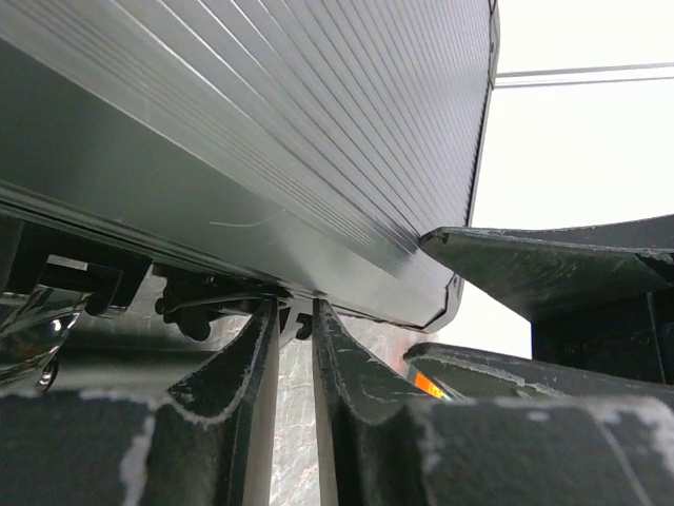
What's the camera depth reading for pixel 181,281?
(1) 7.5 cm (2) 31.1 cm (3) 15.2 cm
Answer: 3
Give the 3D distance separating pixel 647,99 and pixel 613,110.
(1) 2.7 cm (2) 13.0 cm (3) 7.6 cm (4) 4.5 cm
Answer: 4
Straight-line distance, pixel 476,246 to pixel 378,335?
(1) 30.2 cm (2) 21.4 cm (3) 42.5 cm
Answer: 1
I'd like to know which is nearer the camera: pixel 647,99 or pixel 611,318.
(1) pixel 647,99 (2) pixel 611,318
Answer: 2
